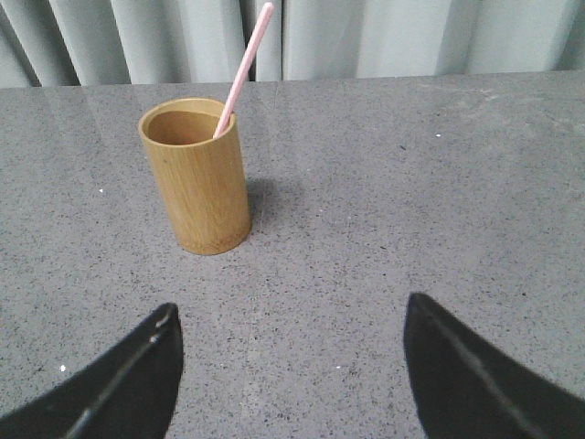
The distance between the lens and the tall tan bamboo cup seen at [197, 168] is 36.6 centimeters.
Measured end to end, the tall tan bamboo cup seen at [197, 168] is approximately 14.8 centimeters.
To fit around the tall tan bamboo cup seen at [197, 168], the fingers should spread 7.7 centimeters.
